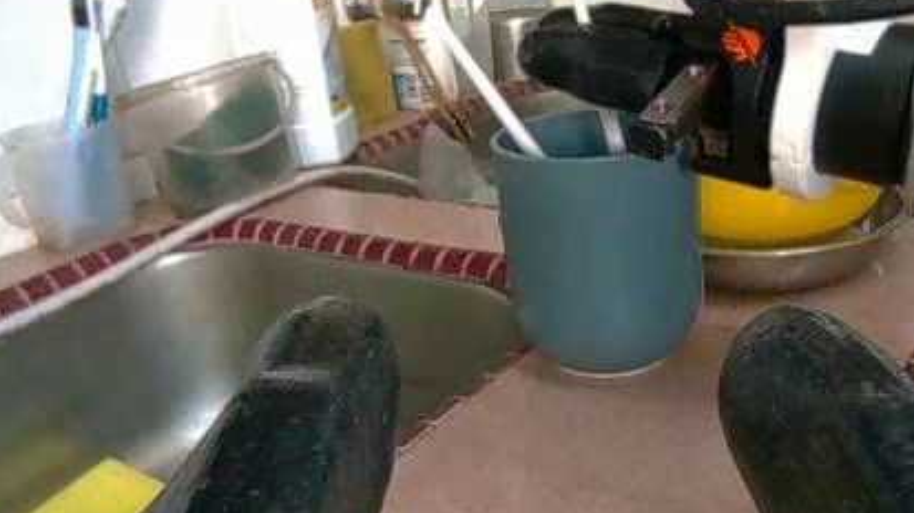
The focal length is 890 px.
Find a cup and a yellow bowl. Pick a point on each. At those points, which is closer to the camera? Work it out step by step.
Cup: at (600, 226), depth ≈ 33.6 cm
Yellow bowl: at (742, 215), depth ≈ 41.3 cm
Depths: 33.6 < 41.3
Answer: cup
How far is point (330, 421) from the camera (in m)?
0.07
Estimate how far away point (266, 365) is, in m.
0.09
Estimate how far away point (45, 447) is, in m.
0.55
